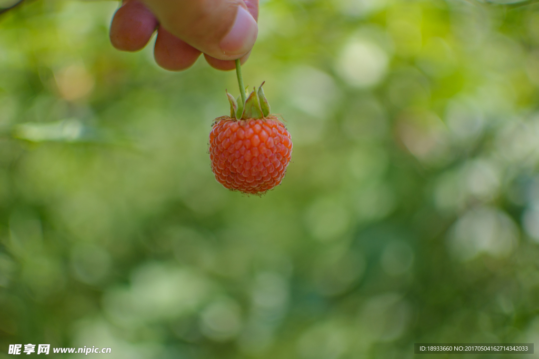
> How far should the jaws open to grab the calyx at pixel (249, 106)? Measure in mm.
10
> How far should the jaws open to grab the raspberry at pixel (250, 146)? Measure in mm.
22
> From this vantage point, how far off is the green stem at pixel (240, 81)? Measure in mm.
99
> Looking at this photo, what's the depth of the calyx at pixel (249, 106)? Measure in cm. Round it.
11
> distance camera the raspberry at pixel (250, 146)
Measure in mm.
112
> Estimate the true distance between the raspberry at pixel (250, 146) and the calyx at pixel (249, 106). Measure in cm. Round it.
1
